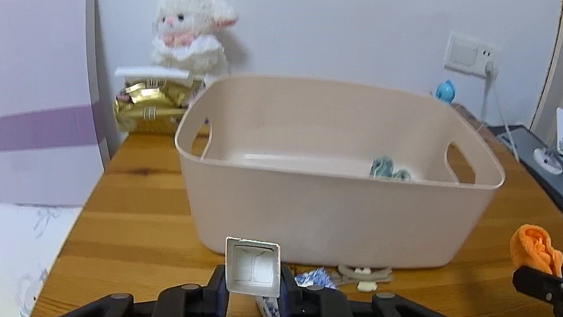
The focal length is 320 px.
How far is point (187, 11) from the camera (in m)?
0.489
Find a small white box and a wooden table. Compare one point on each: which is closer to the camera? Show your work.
Small white box: at (253, 272), depth: about 13.9 cm
Wooden table: at (114, 233), depth: about 33.3 cm
Compare the depths: 13.9 < 33.3
Closer to the camera: small white box
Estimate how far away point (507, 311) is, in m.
0.247
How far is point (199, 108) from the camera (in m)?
0.324
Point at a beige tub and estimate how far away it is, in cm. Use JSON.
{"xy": [340, 216], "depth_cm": 24.4}
